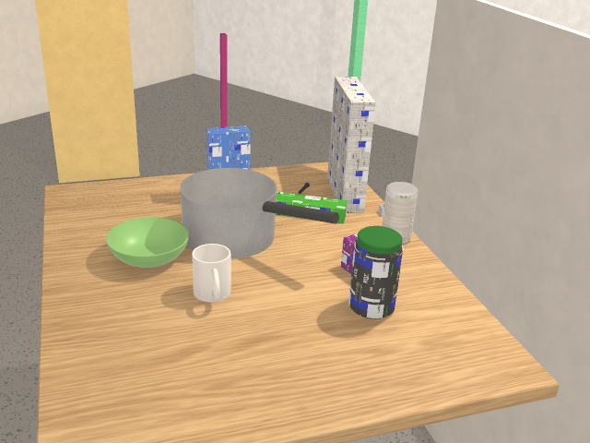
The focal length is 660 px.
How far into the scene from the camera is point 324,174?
1733mm

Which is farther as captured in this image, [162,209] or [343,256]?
[162,209]

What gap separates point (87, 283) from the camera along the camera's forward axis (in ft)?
4.062

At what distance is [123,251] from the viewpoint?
1.326m

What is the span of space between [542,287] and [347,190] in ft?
1.549

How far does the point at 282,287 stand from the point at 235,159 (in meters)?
0.380

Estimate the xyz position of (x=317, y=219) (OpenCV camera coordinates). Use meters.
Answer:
(0.042, -0.004, 1.239)

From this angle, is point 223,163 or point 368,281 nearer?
point 368,281

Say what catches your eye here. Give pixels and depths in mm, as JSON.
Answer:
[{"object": "can", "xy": [400, 209], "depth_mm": 1378}, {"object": "mug", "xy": [211, 274], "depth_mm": 1176}, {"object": "bowl", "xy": [147, 241], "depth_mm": 1368}, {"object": "pot", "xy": [237, 223], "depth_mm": 1303}]

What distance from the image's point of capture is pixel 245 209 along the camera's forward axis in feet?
4.241

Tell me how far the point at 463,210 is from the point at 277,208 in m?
0.610

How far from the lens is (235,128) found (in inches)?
58.73

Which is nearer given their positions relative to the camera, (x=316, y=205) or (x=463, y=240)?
(x=316, y=205)

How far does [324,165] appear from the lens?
178.7 cm

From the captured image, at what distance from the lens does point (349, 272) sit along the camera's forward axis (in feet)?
4.298

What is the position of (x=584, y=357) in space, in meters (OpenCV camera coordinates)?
(0.575, 0.270, 1.317)

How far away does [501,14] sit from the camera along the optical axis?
1.456 m

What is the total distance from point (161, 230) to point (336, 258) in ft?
1.207
